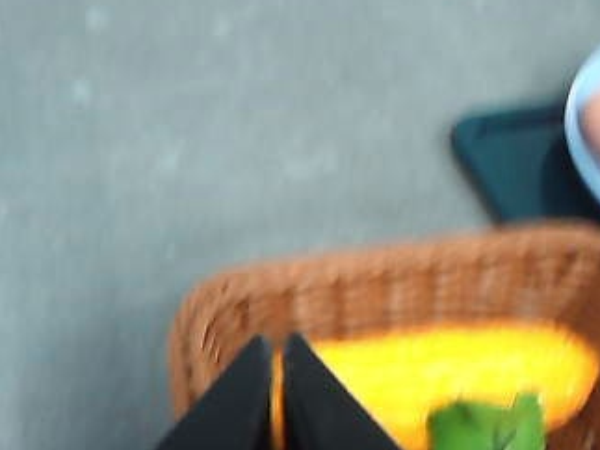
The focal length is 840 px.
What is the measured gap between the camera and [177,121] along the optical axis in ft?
1.619

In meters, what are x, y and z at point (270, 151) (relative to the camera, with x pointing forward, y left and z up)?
(0.480, 0.017, 0.042)

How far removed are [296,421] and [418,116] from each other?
1.383 feet

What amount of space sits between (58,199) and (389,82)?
0.712 feet

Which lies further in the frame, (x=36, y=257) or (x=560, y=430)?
(x=36, y=257)

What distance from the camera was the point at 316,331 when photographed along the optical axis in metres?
0.356

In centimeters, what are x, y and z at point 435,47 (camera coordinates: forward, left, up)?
(55.8, -9.1, 11.9)

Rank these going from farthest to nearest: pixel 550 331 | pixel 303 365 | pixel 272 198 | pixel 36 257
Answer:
1. pixel 272 198
2. pixel 36 257
3. pixel 550 331
4. pixel 303 365

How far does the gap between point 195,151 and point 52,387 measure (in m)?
0.160

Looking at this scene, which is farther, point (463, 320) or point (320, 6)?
point (320, 6)

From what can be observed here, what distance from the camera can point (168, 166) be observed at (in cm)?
46.7

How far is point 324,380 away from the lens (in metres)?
0.112

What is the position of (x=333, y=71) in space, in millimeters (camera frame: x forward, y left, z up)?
(534, -22, 98)

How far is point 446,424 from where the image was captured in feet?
1.029

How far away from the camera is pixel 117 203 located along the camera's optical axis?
17.62 inches

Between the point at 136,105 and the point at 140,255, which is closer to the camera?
the point at 140,255

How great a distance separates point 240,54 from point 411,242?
18.2 centimetres

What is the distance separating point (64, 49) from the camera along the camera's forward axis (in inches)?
21.03

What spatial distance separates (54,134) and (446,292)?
0.249 m

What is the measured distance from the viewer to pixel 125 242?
1.410 feet

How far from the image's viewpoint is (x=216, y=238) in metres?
0.434

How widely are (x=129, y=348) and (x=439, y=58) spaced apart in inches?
11.29

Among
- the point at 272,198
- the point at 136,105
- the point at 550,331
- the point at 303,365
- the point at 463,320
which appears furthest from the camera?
the point at 136,105
